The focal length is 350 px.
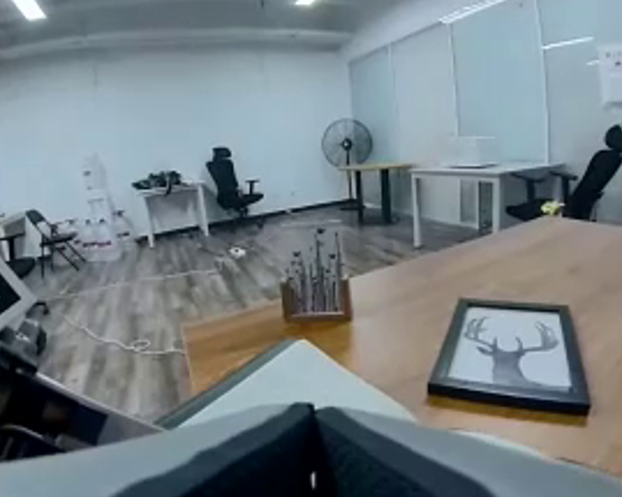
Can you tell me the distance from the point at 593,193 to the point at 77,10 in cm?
583.2

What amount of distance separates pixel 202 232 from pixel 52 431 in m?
4.838

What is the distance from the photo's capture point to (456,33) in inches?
130.98

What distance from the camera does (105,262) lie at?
3882mm

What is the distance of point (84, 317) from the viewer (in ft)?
7.971

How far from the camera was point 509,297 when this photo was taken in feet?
1.623

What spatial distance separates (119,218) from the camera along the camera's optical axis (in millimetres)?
4390

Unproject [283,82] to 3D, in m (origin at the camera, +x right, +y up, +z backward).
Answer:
(-0.423, 2.548, -4.987)

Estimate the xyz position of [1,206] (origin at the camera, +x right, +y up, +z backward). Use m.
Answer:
(-4.151, 0.521, -3.733)

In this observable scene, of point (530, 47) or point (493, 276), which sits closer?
point (493, 276)

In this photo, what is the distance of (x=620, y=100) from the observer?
2074mm

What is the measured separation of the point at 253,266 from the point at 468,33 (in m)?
3.346

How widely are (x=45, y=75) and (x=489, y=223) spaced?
19.399 ft

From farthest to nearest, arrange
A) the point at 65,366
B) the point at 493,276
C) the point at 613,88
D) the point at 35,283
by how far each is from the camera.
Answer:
the point at 35,283
the point at 613,88
the point at 65,366
the point at 493,276

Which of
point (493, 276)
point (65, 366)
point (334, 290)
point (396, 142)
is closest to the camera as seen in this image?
point (334, 290)

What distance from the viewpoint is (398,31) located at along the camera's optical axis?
4052 mm

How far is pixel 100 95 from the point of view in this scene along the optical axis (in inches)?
160.91

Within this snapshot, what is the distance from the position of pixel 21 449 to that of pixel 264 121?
17.253 ft

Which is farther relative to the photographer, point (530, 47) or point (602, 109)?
point (530, 47)

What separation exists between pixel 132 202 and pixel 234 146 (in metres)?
1.643

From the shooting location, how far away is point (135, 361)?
1.836m

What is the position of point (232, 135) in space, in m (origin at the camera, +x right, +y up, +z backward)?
(-1.144, 1.647, -4.839)

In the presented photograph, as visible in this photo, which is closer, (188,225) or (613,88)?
(613,88)
